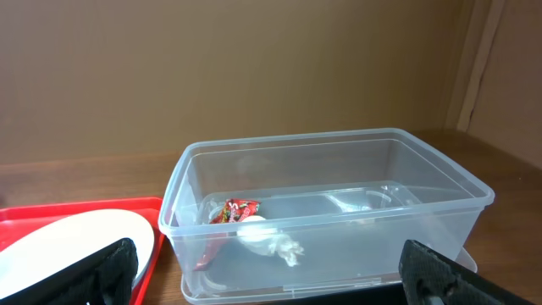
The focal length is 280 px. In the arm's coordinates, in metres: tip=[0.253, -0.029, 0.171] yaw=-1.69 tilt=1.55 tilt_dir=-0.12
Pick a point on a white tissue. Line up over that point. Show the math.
White tissue: at (266, 241)
Going straight down, the gripper lands: below the image
Offset right in the image ≈ -0.006 m
Offset up in the image ≈ 0.113 m
Image right, in the arm's axes = (cos(yaw), sin(yaw)) = (cos(-1.69), sin(-1.69)) = (-0.119, -0.993)
Image up, in the arm's axes = (-sin(yaw), cos(yaw)) = (0.993, -0.119)
Move = offset right × image right + offset up × image up = -0.006 × (-0.119, -0.993) + 0.113 × (0.993, -0.119) = (0.113, -0.007) m
Goal = tip + move = (0.253, -0.029) + (0.113, -0.007) = (0.366, -0.036) m
Distance to move = √(0.113² + (-0.007)²) = 0.113 m
Lined up already (within 0.02 m)? 0.113 ≥ 0.02, so no
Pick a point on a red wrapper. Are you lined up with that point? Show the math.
Red wrapper: at (240, 208)
Going straight down, the gripper lands: below the image
Offset right in the image ≈ -0.047 m
Offset up in the image ≈ 0.245 m
Image right, in the arm's axes = (cos(yaw), sin(yaw)) = (cos(-1.69), sin(-1.69)) = (-0.119, -0.993)
Image up, in the arm's axes = (-sin(yaw), cos(yaw)) = (0.993, -0.119)
Move = offset right × image right + offset up × image up = -0.047 × (-0.119, -0.993) + 0.245 × (0.993, -0.119) = (0.249, 0.018) m
Goal = tip + move = (0.253, -0.029) + (0.249, 0.018) = (0.502, -0.011) m
Distance to move = √(0.249² + 0.018²) = 0.250 m
Lined up (within 0.02 m)? 0.250 ≥ 0.02, so no
